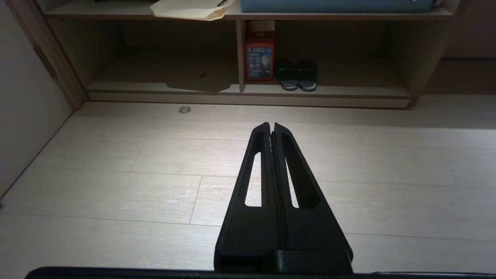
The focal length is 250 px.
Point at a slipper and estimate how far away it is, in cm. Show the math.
Location: (307, 71)
Edge pixels: (297, 75), (317, 75)
Size in pixels = 317 - 297 = 20 px
Real size ≈ 9.8 cm
Distance from the camera = focal length * real size / size in pixels = 250 * 9.8 / 20 = 122.5 cm
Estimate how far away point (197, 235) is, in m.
0.778
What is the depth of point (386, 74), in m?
1.279
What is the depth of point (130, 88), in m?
1.245
